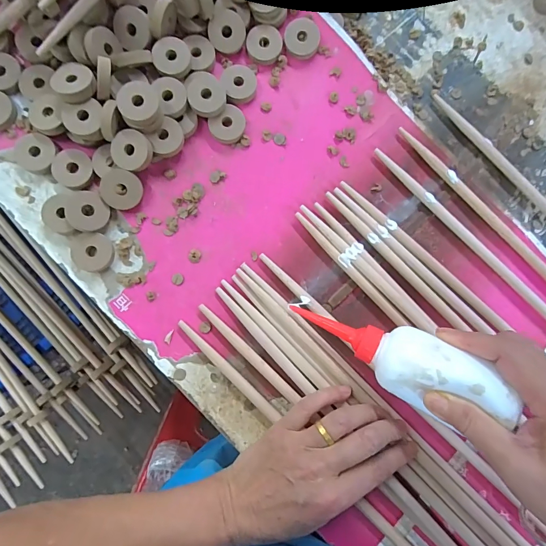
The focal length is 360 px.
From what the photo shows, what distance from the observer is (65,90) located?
30.1 cm

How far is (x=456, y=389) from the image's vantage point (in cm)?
25.3

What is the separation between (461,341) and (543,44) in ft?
1.180

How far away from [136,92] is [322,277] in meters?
0.233

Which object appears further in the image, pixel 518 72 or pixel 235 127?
pixel 518 72

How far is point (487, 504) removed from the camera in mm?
323

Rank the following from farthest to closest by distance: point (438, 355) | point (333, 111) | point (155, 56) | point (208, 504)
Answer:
point (333, 111), point (155, 56), point (208, 504), point (438, 355)

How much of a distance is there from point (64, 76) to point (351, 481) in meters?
0.409

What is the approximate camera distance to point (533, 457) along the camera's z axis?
0.226 m

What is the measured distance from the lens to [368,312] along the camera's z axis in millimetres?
348

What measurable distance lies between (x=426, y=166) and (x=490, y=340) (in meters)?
0.192

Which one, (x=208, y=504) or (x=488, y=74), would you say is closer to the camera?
(x=208, y=504)

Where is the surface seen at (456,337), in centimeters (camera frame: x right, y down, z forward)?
(13.8, 4.8, 26.6)

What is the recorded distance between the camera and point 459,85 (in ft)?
1.229

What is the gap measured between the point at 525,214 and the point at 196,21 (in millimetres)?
382

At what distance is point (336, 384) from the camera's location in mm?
320

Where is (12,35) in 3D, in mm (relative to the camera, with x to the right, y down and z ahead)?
(-235, -214, 321)

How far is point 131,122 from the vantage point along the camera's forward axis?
31.4cm

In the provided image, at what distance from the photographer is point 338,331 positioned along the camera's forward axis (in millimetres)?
304

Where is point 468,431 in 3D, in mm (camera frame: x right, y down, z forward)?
(136, 111, 247)

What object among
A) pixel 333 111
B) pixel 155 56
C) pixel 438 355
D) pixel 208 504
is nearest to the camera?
pixel 438 355

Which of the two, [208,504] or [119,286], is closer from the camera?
[208,504]

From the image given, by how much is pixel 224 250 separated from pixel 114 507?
22.9 cm
